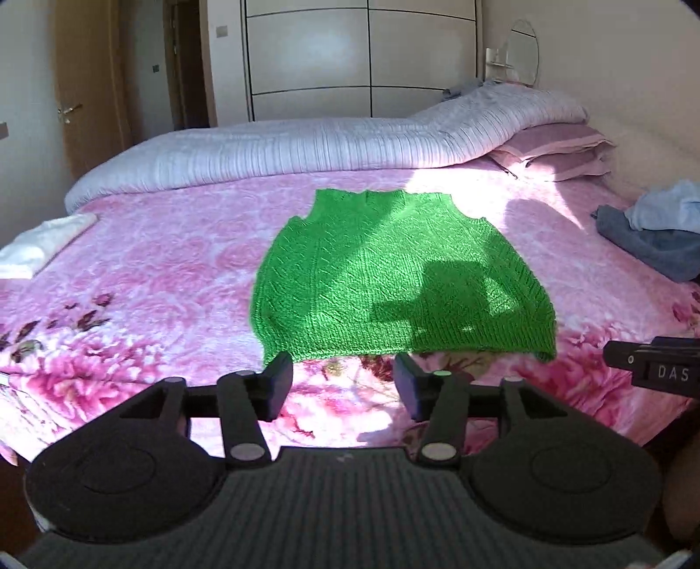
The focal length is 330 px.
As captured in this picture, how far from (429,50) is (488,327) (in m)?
2.084

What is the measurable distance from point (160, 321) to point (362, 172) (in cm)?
70.4

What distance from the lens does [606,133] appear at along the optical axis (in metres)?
0.794

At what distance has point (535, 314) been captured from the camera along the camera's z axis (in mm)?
350

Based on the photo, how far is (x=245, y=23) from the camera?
1.503m

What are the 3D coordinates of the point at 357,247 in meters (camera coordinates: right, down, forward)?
(0.021, -0.051, 0.515)

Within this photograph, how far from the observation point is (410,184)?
2.655 feet

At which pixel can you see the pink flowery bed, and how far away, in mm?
(131, 280), 464 mm

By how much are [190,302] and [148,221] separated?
0.419 m

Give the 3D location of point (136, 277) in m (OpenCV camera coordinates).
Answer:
(-0.353, -0.004, 0.474)

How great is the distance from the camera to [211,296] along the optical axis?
0.428 m

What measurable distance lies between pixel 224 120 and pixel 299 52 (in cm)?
64.4

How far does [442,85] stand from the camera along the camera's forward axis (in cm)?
181.5

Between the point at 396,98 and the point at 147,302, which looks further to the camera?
the point at 396,98

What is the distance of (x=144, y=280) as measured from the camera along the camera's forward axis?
0.465 metres

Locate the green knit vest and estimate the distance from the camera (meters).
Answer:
(393,280), 0.434 meters

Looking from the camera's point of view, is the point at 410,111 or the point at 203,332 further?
the point at 410,111

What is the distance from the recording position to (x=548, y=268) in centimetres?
46.8

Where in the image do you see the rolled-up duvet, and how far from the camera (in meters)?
[306, 148], 0.884 meters

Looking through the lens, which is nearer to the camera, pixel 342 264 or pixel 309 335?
pixel 309 335
